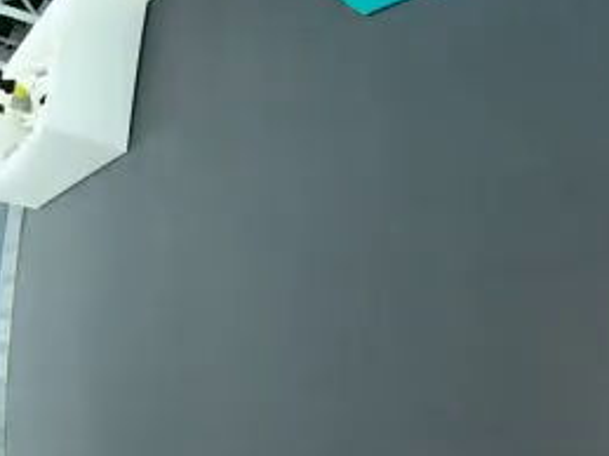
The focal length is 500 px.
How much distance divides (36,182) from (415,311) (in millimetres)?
691

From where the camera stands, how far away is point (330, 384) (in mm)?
385

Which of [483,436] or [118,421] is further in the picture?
[118,421]

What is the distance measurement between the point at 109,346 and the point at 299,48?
0.455m

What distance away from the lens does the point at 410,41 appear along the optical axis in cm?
40.7

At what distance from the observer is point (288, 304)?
432mm

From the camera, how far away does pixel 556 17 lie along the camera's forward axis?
0.322 metres

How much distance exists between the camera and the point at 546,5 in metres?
0.329

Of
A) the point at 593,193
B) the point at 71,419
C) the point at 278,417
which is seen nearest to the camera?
the point at 593,193

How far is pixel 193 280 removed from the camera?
525 mm

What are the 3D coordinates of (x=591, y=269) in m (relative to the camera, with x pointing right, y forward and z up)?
(0.186, 0.279, -0.019)

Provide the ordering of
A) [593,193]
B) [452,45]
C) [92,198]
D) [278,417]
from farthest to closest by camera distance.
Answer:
[92,198] → [278,417] → [452,45] → [593,193]

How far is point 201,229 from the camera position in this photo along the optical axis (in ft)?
1.762

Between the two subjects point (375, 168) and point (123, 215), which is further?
point (123, 215)

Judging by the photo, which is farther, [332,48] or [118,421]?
[118,421]

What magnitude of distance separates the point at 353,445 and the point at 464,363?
0.111 m

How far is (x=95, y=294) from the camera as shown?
0.675m

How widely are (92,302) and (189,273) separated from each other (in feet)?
0.778

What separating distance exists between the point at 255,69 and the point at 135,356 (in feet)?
1.232

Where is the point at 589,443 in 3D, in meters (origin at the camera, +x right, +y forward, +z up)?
(0.184, 0.249, -0.121)

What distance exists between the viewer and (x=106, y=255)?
67.2 centimetres

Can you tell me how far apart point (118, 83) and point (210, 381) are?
479 millimetres

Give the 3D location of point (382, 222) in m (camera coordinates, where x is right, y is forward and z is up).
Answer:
(0.062, 0.390, 0.006)
